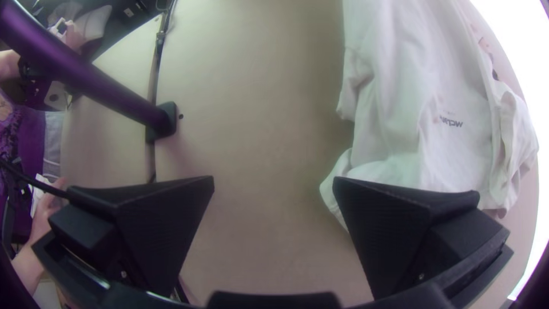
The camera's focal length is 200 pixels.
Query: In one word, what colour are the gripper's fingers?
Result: Black
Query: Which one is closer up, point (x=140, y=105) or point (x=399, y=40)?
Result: point (x=399, y=40)
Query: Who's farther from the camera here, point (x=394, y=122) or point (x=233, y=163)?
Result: point (x=233, y=163)
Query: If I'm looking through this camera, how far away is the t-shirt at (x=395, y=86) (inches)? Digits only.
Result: 5.7
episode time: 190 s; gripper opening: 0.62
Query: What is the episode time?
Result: 190 s
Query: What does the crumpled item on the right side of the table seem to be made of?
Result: Fabric
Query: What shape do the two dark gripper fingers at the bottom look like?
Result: Roughly triangular wedges
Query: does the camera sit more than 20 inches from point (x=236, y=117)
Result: no
